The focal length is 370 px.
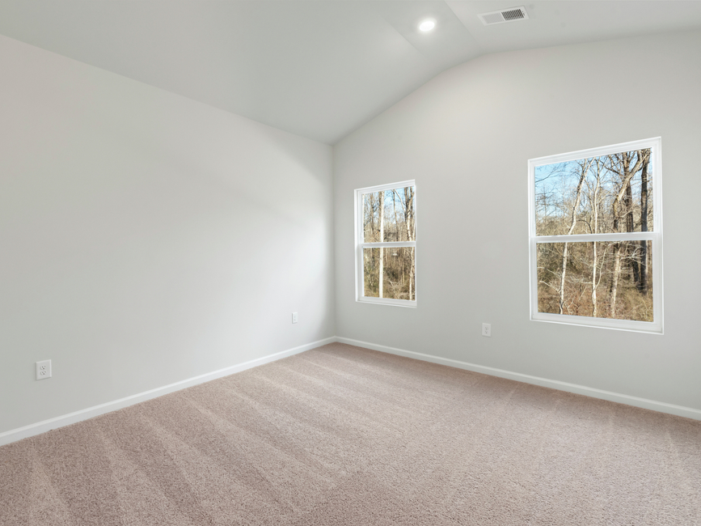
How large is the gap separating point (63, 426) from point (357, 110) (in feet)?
12.1

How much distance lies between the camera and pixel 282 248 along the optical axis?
12.9ft

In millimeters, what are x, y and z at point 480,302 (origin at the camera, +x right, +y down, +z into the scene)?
(1206, 364, 3409)

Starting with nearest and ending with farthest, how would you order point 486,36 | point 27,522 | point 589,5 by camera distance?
point 27,522, point 589,5, point 486,36

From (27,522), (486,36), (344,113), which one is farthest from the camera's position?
(344,113)

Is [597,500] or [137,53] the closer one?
[597,500]

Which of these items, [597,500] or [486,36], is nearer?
[597,500]

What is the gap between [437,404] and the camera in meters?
2.76

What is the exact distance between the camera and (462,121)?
3.47 meters

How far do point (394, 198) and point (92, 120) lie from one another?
2.80 meters

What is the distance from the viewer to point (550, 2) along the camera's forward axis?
2373 mm

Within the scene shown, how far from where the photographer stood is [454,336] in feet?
11.8

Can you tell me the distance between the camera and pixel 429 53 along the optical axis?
3212mm

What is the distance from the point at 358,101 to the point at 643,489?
3.61 meters

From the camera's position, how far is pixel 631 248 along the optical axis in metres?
2.75

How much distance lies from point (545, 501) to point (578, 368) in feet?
5.07

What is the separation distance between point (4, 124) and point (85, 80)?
59cm

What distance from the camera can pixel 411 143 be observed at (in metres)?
3.83

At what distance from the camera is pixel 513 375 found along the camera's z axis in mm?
3230

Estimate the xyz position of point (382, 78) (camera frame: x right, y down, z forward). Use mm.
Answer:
(295, -1730, 3442)

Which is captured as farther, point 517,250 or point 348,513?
point 517,250

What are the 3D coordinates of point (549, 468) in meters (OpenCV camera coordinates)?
(1.05, 1.08, 1.94)

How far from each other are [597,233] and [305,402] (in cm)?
262
